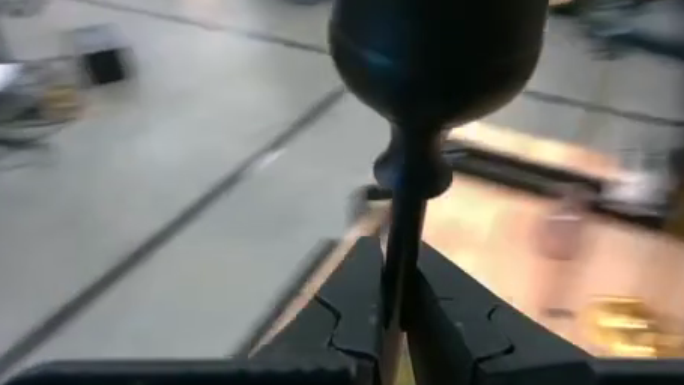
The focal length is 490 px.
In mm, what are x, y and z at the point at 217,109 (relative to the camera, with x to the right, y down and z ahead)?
(-699, -469, 2725)

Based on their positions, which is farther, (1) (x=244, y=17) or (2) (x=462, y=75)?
(1) (x=244, y=17)

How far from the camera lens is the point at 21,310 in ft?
5.433

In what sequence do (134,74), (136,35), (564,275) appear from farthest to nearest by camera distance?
(136,35)
(134,74)
(564,275)

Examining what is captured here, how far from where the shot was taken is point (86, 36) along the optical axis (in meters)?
3.092

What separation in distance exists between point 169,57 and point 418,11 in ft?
11.610

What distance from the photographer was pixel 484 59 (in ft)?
0.224

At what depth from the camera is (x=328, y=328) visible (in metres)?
0.067

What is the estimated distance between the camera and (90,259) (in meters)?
1.840

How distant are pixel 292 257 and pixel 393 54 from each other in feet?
5.865

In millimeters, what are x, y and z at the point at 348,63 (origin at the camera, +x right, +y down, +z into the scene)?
(1, -20, 76)

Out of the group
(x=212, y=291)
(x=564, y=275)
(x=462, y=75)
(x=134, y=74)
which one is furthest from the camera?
(x=134, y=74)

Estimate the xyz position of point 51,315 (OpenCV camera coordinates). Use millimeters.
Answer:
(-969, 408, 1642)

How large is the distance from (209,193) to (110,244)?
445mm

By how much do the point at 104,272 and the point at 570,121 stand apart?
2.394 metres

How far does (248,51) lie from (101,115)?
1100 millimetres

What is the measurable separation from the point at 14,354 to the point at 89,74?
194.9 centimetres

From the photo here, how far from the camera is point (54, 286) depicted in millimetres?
1737

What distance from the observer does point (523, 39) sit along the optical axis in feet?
0.229

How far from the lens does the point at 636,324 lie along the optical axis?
1.269 ft

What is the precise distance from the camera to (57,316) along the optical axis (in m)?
1.635

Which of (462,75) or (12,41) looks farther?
(12,41)
